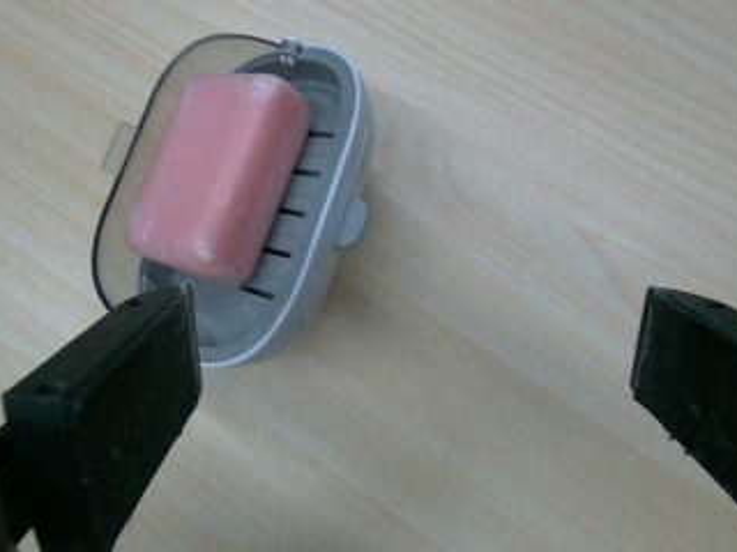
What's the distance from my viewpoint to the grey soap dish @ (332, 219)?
6.7 in
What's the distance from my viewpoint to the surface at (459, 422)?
8.6 in
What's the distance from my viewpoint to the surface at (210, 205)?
6.8 in
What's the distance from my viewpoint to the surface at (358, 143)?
6.8 in
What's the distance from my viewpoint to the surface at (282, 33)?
9.9 in
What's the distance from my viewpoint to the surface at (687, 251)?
8.8 in
